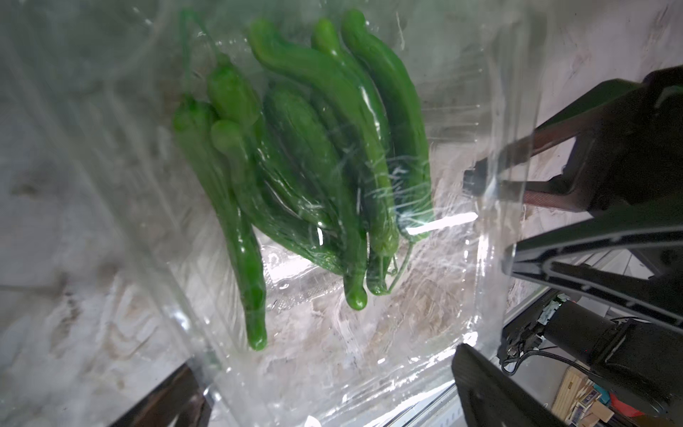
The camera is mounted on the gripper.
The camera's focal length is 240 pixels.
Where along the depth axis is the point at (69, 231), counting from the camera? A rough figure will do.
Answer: 4 inches
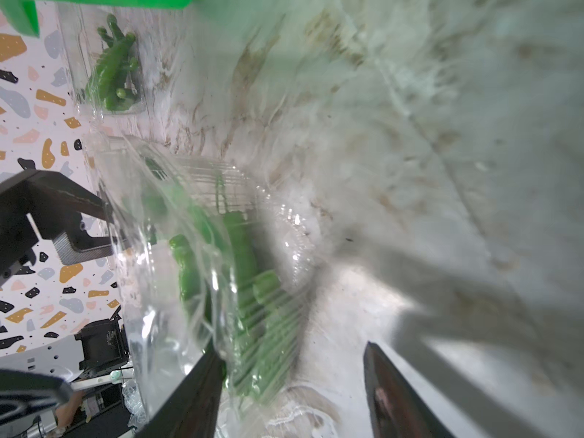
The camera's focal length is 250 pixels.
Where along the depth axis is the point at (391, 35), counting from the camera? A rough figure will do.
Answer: 3 inches
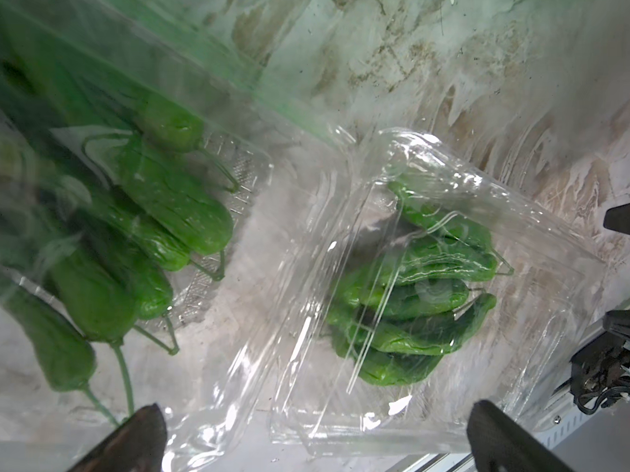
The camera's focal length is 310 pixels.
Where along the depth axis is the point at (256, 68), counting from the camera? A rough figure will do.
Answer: 6 inches
